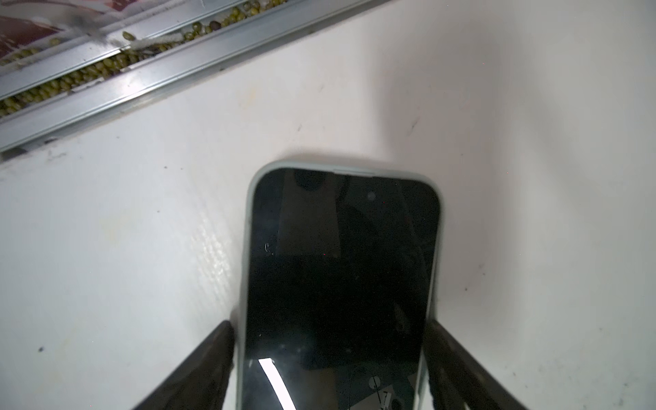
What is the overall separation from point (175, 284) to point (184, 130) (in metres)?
0.05

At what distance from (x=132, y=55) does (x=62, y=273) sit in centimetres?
7.9

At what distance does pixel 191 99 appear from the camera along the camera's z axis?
0.08 metres

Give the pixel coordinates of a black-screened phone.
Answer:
(341, 265)

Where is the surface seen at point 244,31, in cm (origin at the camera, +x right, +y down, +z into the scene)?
(-3.0, -5.8, 8.5)

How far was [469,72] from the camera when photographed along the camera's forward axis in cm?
8.7

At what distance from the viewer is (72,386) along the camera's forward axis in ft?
0.29

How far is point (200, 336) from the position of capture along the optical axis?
88mm

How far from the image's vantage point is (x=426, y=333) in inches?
3.48

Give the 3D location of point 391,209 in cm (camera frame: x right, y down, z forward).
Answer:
(2.4, 0.3, 8.5)

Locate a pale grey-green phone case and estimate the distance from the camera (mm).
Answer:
(248, 198), 83 mm

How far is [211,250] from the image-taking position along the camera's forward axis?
0.09 meters

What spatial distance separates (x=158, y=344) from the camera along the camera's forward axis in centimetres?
8.8

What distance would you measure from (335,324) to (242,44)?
0.334 feet

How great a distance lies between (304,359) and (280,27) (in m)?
0.11

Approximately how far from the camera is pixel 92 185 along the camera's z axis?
0.08 meters
